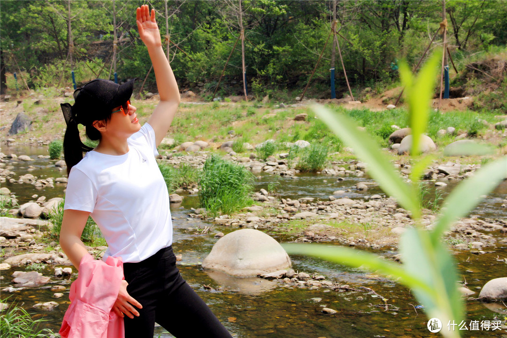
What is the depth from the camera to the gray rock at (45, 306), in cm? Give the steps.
Edges: (33, 307), (58, 304)
Real size parallel to the image plane ≈ 24.5 cm
Size in pixels = √((58 - 33)² + (307 - 304)²) = 25 px
Focal length ≈ 460 px
Depth = focal length · real size / size in pixels = 460 · 24.5 / 25 = 450.8 cm
